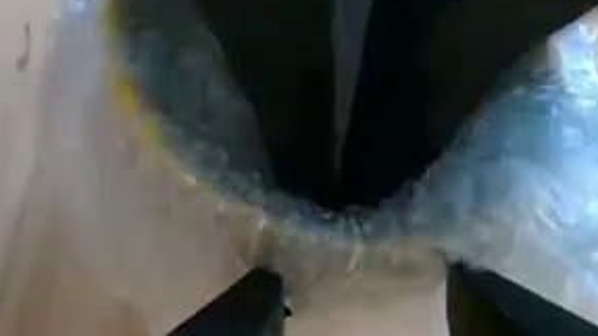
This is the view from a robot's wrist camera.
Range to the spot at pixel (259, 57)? Its depth is about 11 centimetres.
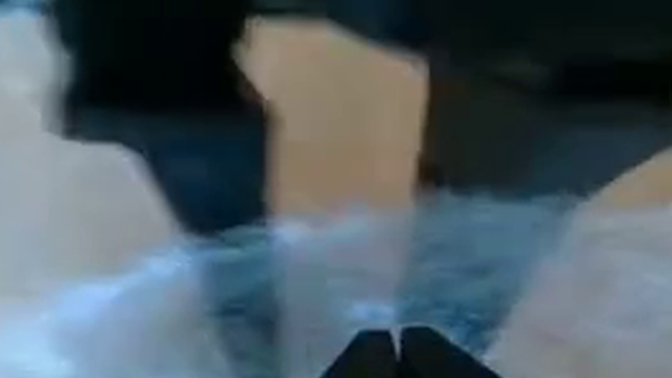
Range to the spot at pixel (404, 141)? Its depth is about 30 centimetres.
